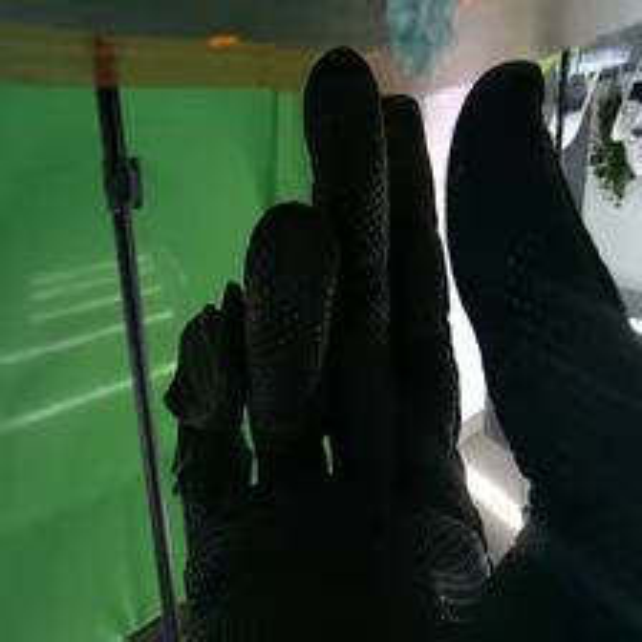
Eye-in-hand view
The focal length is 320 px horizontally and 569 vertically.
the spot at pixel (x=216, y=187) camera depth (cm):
119.5
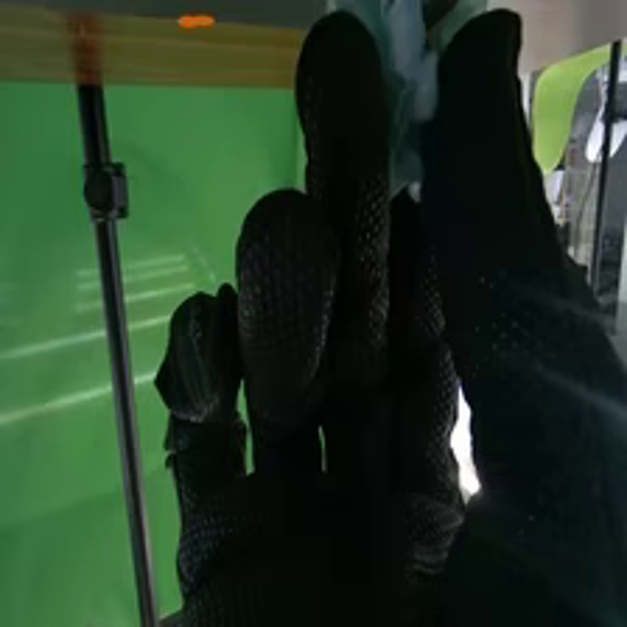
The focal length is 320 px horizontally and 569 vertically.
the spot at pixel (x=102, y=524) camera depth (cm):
114.0
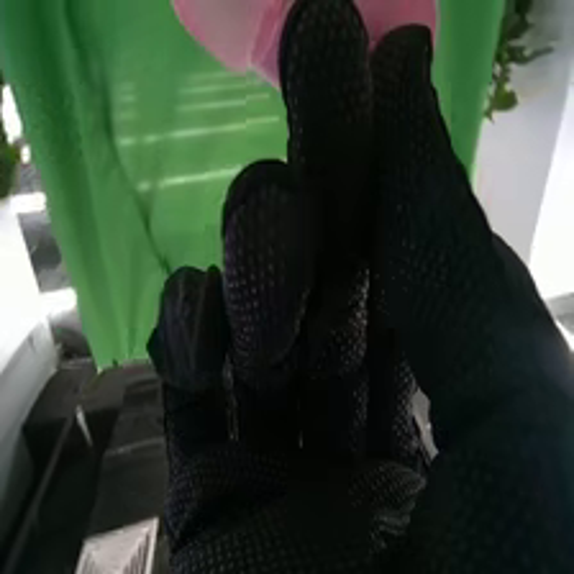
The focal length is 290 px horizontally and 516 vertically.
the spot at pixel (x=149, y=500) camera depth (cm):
197.8
